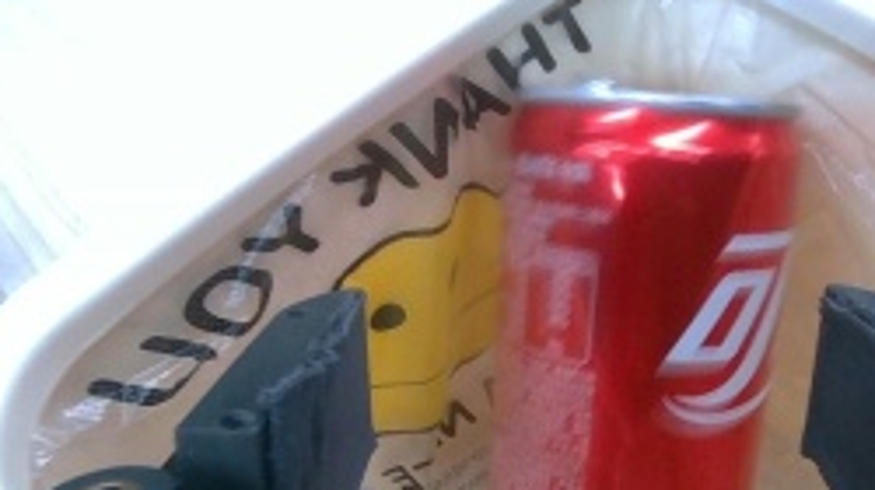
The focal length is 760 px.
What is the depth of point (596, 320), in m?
0.131
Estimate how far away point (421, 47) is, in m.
0.129
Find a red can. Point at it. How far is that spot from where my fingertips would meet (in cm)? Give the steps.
Where the fingertips would meet: at (580, 327), depth ~ 11.2 cm
Red can: at (652, 173), depth ~ 12.5 cm
Forward = object depth - fingertip depth = 12.5 - 11.2 = 1.3 cm
Right of the fingertips ~ 1.3 cm
Down from the fingertips ~ -2.5 cm
Straight-line distance = sqrt(forward**2 + right**2 + down**2) = sqrt(1.3**2 + 1.3**2 + (-2.5)**2) = 3.1 cm
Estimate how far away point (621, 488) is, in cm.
13.7
